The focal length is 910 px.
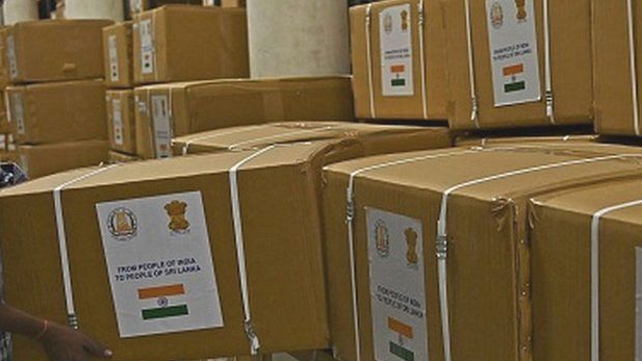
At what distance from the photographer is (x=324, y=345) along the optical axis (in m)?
1.73

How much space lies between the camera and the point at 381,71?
292 cm

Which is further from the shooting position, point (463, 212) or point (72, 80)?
point (72, 80)

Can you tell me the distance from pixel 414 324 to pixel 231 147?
94cm

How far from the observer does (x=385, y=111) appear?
2.94 metres

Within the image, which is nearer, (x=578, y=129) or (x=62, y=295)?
(x=62, y=295)

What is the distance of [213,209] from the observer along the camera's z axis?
1642mm

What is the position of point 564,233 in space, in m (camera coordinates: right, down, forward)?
(0.31, 0.07, 1.17)

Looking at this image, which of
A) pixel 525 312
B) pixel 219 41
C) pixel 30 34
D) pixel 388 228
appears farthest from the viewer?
pixel 30 34

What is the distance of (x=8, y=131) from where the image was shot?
29.6ft

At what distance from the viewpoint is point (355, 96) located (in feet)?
10.3

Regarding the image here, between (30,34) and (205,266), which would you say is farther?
(30,34)

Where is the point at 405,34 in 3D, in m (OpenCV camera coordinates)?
(0.25, -0.44, 2.76)

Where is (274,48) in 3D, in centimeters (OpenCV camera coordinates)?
(-21, -60, 412)

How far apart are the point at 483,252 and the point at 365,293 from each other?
1.21 feet

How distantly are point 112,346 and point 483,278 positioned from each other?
747 mm

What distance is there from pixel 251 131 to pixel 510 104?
0.79 metres

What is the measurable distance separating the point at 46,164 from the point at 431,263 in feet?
17.5

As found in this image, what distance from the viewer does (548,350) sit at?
1.20m

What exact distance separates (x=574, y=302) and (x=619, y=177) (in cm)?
27

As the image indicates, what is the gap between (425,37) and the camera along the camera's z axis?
267 centimetres

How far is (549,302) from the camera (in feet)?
3.92

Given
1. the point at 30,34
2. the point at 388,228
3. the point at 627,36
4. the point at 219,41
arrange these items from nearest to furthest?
1. the point at 388,228
2. the point at 627,36
3. the point at 219,41
4. the point at 30,34
